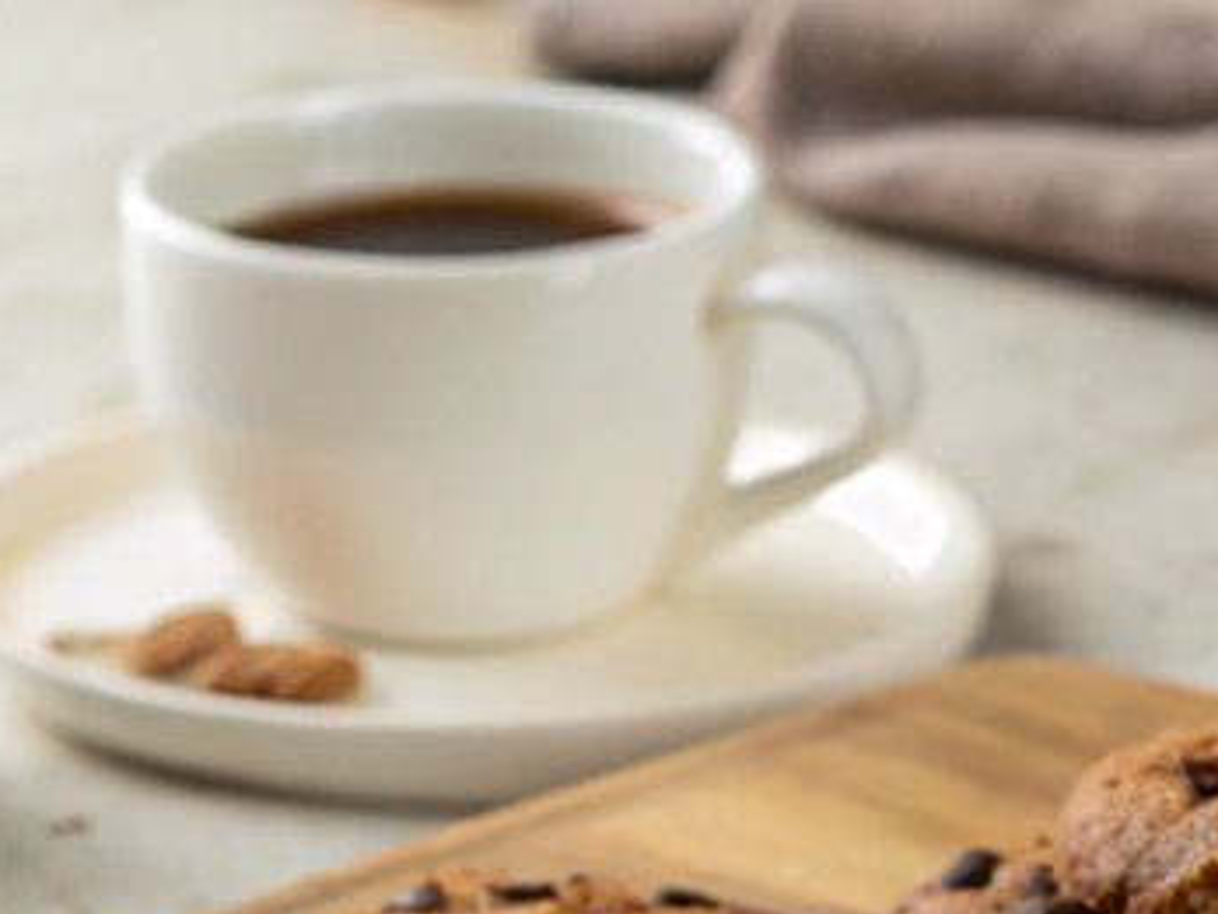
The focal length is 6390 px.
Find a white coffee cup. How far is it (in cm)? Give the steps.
Position in the image: (481, 355)
Edge pixels: (131, 320), (915, 390)
Size in the image = sqrt((915 - 131)^2 + (390 - 320)^2) = 787 px
True size: about 12.0 cm
Distance = focal length * true size / size in the image = 6390 * 12.0 / 787 = 97.4 cm
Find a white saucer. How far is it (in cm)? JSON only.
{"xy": [456, 702], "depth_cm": 97.1}
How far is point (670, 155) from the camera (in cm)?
100.0
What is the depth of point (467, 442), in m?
0.961
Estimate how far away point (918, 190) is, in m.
1.182
